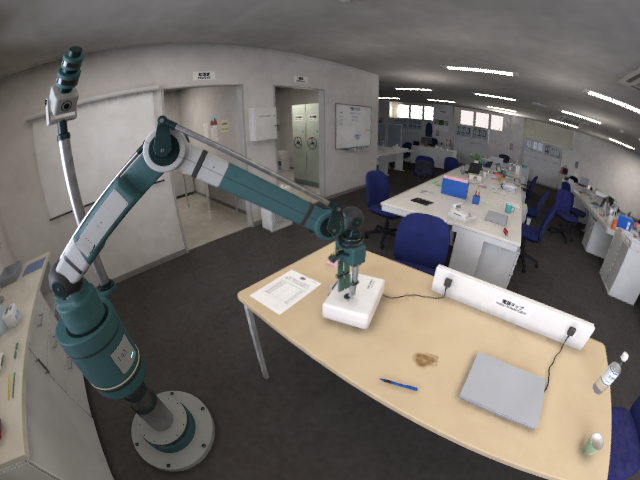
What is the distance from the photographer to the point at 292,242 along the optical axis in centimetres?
328.0

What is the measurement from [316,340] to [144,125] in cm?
274.6

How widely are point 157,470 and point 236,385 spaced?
0.796m

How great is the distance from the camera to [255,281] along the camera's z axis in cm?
251.7

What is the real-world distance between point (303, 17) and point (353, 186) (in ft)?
12.367

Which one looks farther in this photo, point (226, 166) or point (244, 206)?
point (244, 206)

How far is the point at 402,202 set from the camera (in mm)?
2517

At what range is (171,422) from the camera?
3.247ft

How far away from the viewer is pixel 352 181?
17.356ft

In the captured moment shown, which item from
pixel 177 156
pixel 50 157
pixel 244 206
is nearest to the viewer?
pixel 177 156

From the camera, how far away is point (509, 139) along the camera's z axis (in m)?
8.263

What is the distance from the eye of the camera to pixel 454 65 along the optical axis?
3093mm

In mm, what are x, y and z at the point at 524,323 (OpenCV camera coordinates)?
(940, 384, 881)

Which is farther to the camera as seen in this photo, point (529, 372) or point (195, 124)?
point (195, 124)

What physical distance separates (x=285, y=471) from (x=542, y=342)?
139.9 centimetres

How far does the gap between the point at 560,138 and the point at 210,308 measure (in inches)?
494.44

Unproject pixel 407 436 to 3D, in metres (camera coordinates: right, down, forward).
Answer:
(0.495, 1.112, 1.106)

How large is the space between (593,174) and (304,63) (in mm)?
11589

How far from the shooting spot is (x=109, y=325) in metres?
0.668

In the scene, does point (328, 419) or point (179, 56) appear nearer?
point (328, 419)

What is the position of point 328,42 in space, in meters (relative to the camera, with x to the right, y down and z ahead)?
(0.111, -2.586, 2.691)

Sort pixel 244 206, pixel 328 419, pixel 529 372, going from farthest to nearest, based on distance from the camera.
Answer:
pixel 244 206 → pixel 328 419 → pixel 529 372

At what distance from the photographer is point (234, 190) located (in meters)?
0.669
